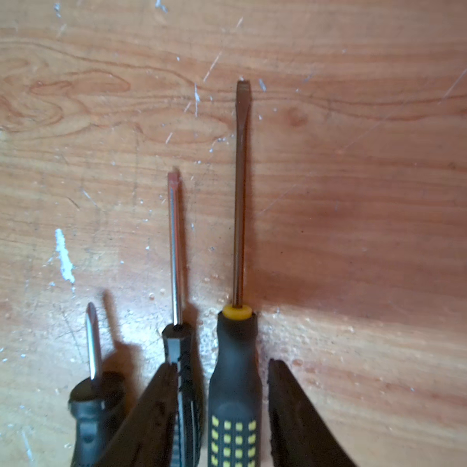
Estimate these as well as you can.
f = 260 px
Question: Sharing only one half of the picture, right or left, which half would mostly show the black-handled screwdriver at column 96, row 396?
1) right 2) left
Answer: 2

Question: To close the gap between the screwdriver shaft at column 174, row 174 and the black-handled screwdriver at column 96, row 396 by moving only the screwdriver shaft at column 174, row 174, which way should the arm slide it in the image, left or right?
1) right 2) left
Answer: 2

